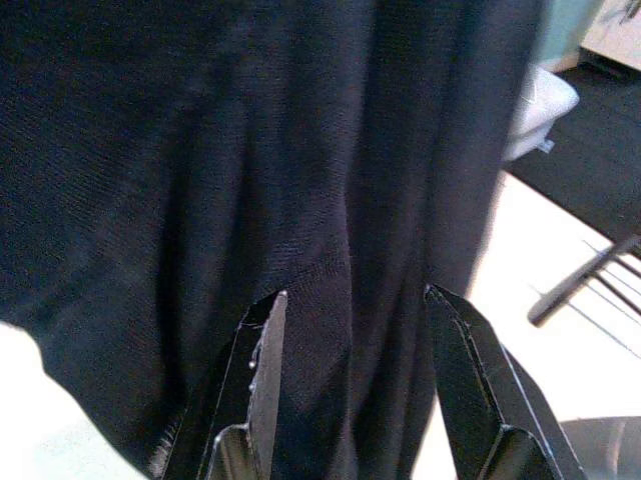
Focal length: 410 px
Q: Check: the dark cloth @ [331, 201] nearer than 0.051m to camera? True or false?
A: False.
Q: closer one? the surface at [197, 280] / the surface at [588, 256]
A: It looks like the surface at [197, 280] is nearer.
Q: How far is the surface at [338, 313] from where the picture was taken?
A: About 0.111m.
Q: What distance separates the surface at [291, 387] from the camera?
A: Depth: 0.114m.
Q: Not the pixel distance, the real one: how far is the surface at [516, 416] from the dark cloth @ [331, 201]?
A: They're about 0.060m apart.
